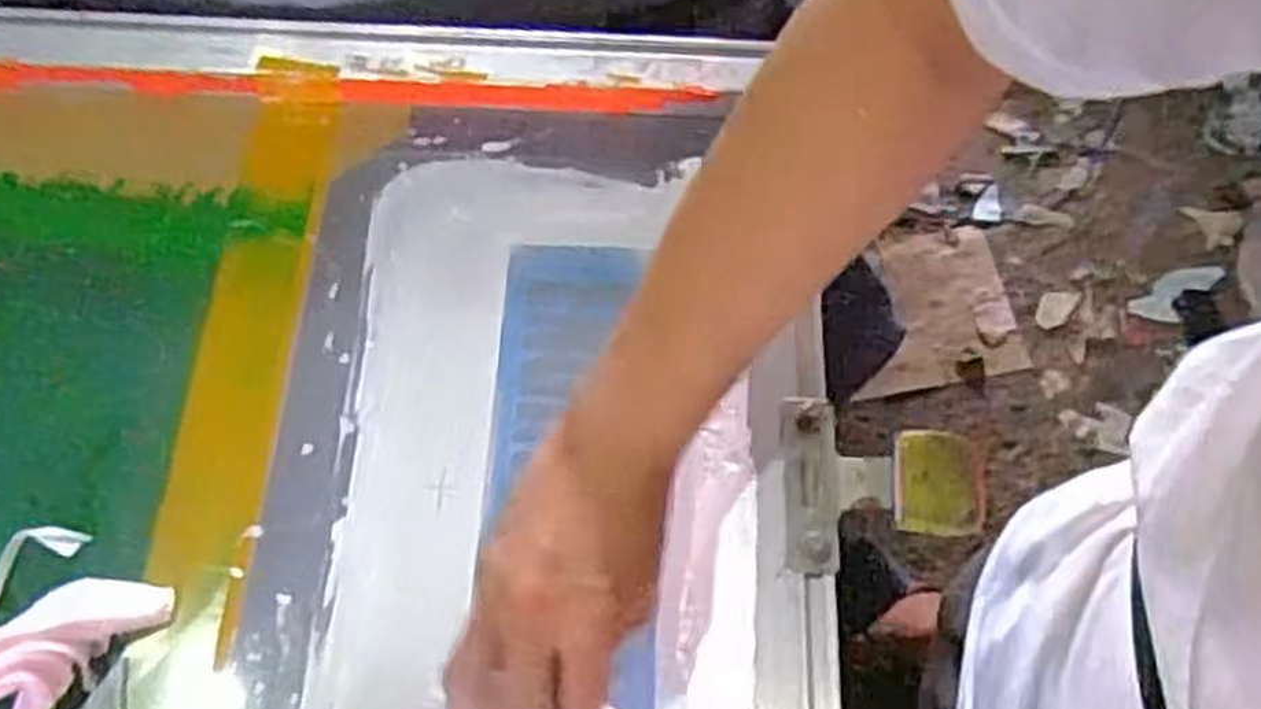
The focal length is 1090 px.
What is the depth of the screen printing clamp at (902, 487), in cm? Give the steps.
Edges: (784, 487), (984, 487)
True size ≈ 9.3 cm
Size in the image = 984 − 784 = 200 px
Distance = focal length × true size ÷ size in the image = 1090 × 9.3 ÷ 200 = 50.7 cm
